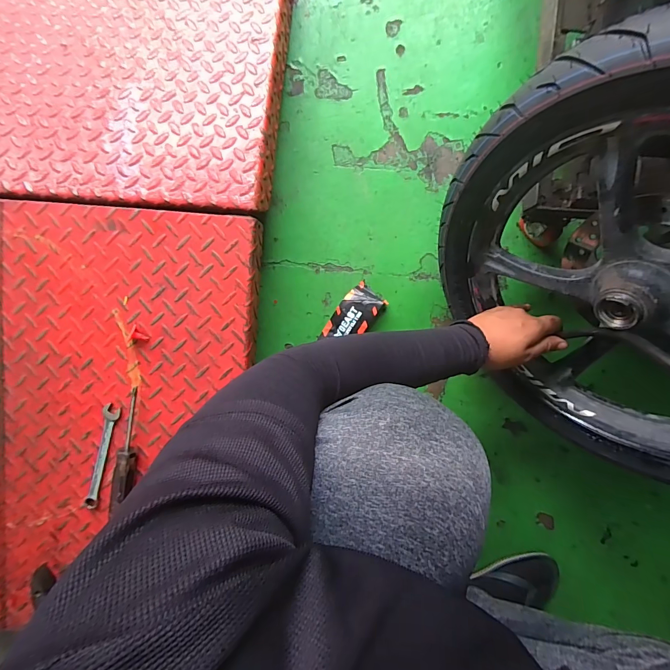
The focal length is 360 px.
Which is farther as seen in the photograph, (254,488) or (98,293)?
(98,293)

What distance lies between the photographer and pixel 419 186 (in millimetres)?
609

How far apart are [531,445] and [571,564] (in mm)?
237

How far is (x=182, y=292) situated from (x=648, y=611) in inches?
38.36

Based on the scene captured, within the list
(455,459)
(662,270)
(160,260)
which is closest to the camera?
(455,459)

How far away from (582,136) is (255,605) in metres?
0.430

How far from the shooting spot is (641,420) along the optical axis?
1.471ft

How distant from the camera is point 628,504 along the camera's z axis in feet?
2.118

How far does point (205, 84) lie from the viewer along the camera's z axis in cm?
51.6

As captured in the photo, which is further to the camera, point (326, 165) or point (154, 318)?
point (326, 165)

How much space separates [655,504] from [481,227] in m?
0.595

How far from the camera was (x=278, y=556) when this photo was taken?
0.582ft

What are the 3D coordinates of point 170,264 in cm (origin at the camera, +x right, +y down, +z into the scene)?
(-22.6, -9.6, 49.9)

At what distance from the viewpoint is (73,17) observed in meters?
0.547

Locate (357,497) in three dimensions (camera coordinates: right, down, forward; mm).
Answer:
(16, 111, 249)

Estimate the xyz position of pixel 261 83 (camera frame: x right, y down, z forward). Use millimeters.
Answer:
(-103, -354, 512)

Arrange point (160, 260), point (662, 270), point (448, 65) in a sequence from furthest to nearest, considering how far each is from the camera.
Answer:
point (448, 65) → point (160, 260) → point (662, 270)

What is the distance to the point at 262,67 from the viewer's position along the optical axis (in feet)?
1.692

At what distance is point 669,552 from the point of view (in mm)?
648

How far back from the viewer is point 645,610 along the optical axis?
662 millimetres

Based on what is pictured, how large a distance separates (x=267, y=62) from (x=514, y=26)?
399 millimetres

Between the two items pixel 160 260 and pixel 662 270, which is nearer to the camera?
pixel 662 270

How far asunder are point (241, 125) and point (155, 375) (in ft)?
1.213
